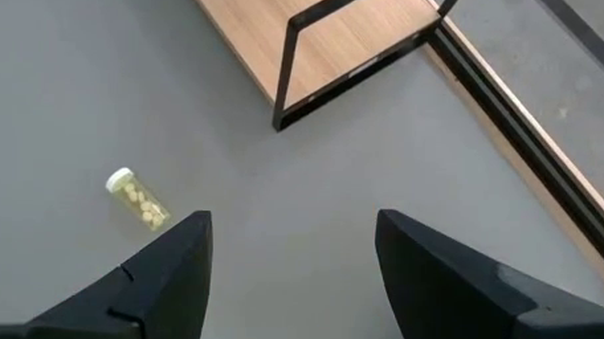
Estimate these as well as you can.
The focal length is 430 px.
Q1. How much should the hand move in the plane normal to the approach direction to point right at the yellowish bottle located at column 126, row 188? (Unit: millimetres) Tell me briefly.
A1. Move the gripper 137mm to the left and 109mm down.

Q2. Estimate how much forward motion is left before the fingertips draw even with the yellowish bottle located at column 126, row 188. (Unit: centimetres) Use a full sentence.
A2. The forward distance from the fingertips along the gripper's pointing direction to the yellowish bottle located at column 126, row 188 is 26.9cm.

